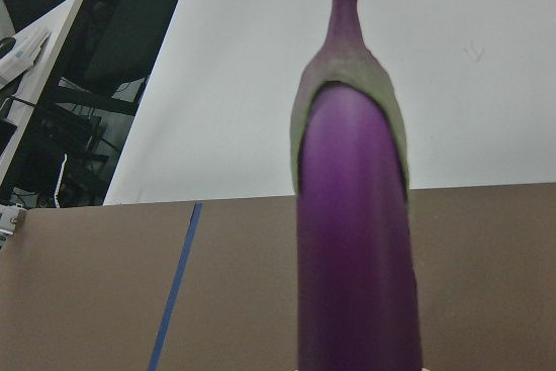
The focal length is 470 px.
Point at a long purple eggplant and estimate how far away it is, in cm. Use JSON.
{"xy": [360, 358], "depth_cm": 10.2}
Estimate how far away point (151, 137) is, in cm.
72.7
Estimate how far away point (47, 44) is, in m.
1.324
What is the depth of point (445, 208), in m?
0.265
